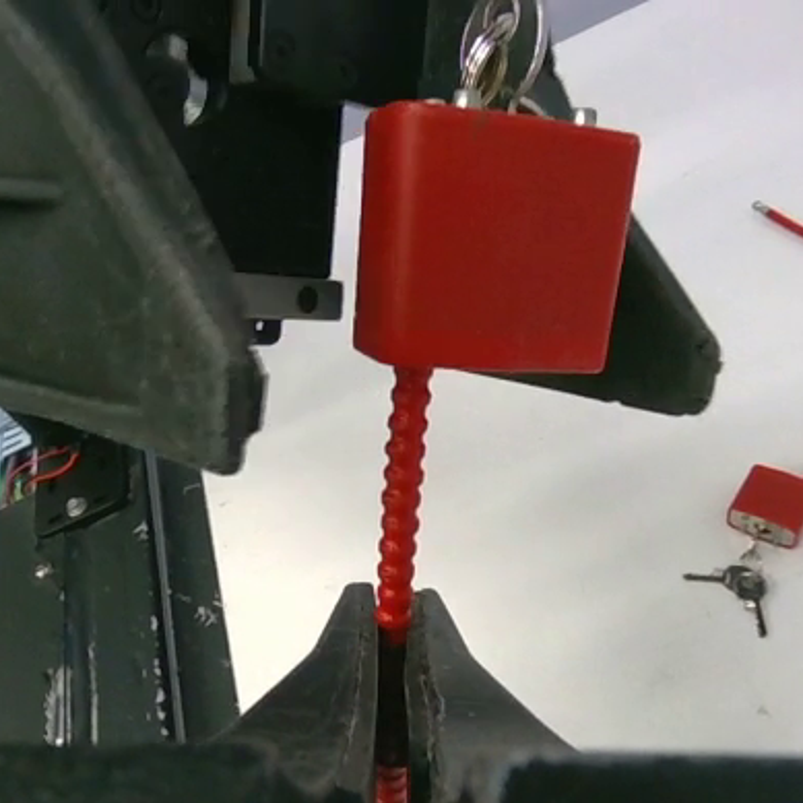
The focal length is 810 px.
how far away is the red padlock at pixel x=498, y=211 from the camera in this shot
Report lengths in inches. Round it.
4

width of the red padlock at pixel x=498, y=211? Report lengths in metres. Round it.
0.04

